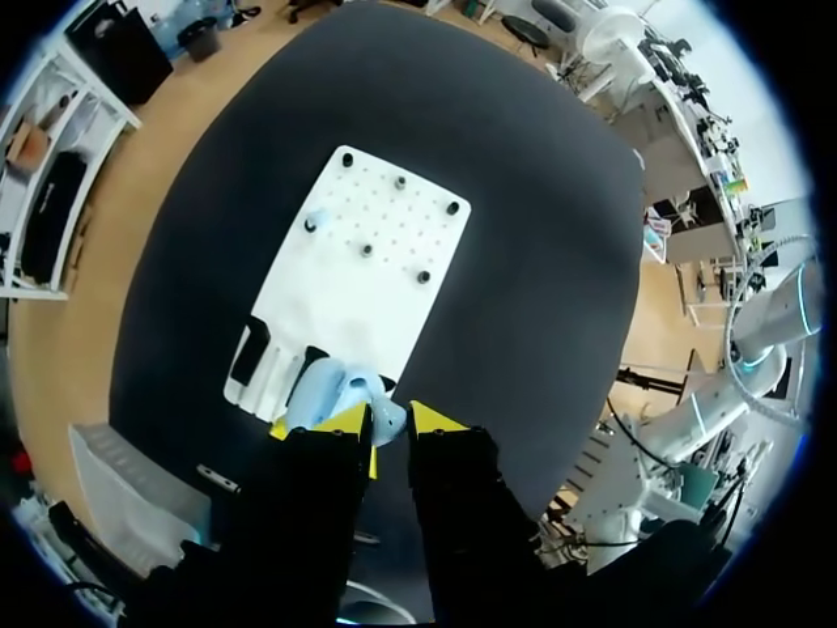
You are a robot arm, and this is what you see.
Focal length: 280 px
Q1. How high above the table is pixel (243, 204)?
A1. 0.000 meters

